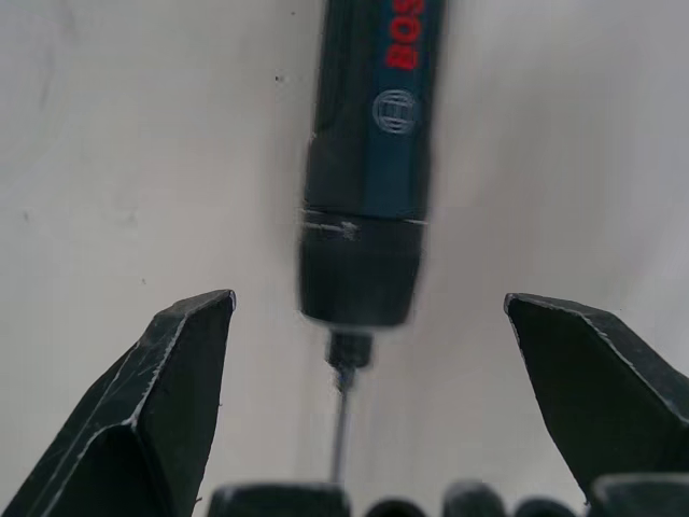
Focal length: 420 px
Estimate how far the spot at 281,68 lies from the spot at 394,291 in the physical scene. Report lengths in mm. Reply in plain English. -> The estimated distance from the spot at 281,68 to the spot at 394,291 is 76 mm.
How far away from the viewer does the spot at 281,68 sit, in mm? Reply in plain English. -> From where the picture was taken, the spot at 281,68 is about 127 mm away.
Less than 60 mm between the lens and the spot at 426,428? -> no
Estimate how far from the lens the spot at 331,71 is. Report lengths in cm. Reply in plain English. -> The spot at 331,71 has a depth from the camera of 10.5 cm.
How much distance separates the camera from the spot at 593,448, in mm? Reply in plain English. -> In camera coordinates, the spot at 593,448 has a depth of 73 mm.
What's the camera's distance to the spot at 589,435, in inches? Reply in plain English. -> The camera is separated from the spot at 589,435 by 2.9 in.
